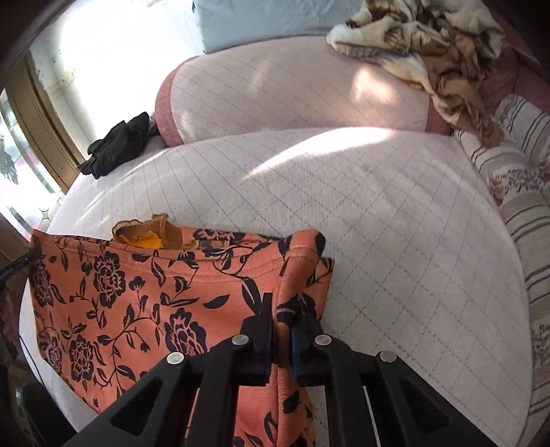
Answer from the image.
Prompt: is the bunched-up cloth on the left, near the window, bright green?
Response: no, that bunched-up cloth is black.

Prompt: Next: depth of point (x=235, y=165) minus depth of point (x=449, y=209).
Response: Approx. 128 millimetres

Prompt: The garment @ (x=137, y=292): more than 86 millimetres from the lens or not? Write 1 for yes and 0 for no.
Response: 1

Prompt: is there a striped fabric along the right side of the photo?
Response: yes, there's a striped fabric on the right.

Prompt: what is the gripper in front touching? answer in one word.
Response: fabric

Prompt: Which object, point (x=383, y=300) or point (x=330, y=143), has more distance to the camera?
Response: Point (x=330, y=143)

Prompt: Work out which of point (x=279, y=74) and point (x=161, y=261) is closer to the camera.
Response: Point (x=161, y=261)

